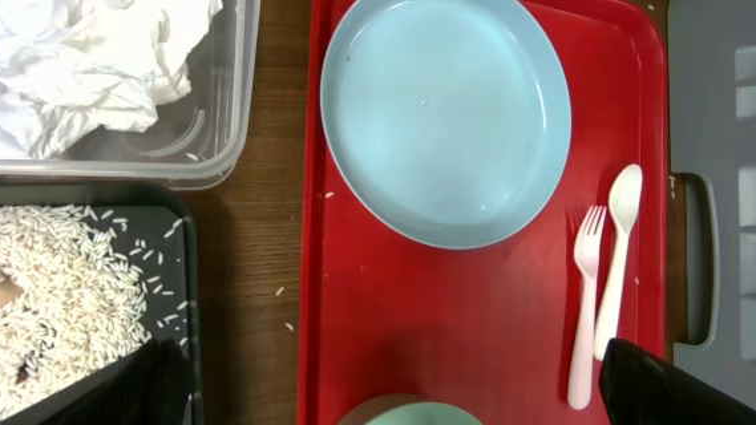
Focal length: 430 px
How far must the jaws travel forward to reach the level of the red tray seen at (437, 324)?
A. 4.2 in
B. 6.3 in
B
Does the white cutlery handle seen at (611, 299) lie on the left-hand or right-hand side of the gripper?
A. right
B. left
A
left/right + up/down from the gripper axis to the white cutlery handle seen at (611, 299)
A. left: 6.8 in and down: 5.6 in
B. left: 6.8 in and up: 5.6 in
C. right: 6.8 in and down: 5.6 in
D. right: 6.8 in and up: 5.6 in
C
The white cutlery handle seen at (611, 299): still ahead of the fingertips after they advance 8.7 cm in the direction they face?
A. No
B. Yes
B
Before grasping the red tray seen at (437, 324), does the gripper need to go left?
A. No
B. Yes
A
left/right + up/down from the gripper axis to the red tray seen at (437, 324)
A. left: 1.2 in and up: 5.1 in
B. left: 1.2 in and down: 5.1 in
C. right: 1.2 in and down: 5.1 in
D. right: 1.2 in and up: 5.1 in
C
